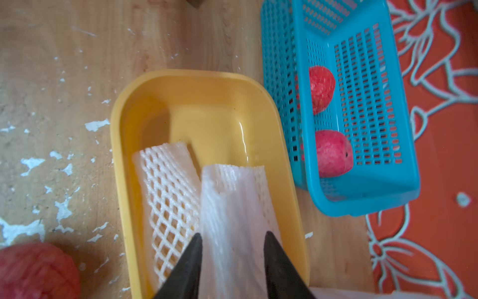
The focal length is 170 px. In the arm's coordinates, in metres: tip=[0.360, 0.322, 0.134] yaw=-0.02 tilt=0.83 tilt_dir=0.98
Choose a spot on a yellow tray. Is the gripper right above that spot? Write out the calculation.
Yellow tray: pixel (214, 110)
Going straight down, the gripper lands at: (200, 220)
Gap right in the picture: about 0.032 m
Gap up in the picture: about 0.121 m
Picture right, in the arm's axes = (cos(yaw), sin(yaw)) = (cos(-0.02), sin(-0.02)) = (1.000, -0.020)
Picture up, in the arm's axes = (-sin(yaw), cos(yaw)) = (0.020, 1.000)
Move = gap right * picture right + gap up * picture up = 0.032 * (1.000, -0.020) + 0.121 * (0.020, 1.000) = (0.034, 0.120) m
New position = tip + move = (0.360, 0.322) + (0.034, 0.120) = (0.394, 0.442) m
Length of the move = sqrt(0.034^2 + 0.120^2) = 0.125 m
Lined up (within 0.02 m)? 0.125 >= 0.02, so no
